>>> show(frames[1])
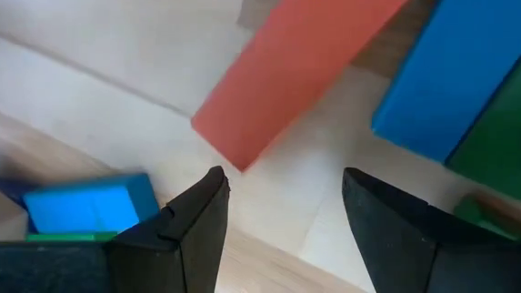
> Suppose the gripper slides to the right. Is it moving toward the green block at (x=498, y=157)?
yes
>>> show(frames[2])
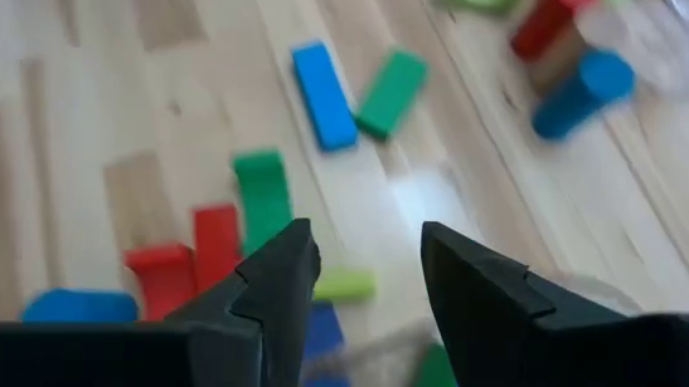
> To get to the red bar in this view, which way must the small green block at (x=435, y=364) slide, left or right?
left
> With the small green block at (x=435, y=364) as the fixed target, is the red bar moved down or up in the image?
down
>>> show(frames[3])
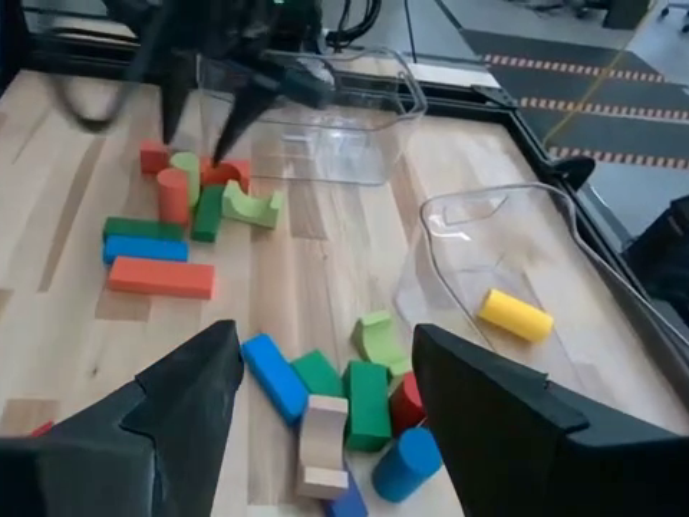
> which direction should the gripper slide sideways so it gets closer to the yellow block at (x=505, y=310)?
right
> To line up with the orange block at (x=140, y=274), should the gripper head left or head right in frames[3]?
left
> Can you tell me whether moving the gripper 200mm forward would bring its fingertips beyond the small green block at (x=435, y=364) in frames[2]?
yes
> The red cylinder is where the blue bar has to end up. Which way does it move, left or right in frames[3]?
right
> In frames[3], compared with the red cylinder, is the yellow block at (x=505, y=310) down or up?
up
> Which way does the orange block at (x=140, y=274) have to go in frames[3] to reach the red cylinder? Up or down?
down
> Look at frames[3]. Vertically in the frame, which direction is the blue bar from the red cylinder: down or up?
up
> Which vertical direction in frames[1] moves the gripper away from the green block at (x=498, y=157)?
down
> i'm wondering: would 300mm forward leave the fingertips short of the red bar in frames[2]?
no
